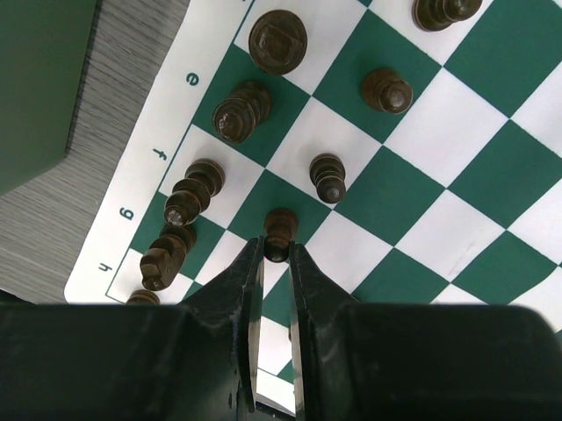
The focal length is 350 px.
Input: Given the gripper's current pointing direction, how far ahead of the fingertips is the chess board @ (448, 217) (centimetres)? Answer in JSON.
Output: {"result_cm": 1.8}
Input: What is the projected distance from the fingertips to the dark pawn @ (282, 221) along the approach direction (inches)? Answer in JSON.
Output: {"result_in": 0.5}
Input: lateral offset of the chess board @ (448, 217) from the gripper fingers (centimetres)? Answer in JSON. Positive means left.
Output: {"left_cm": -8.0}
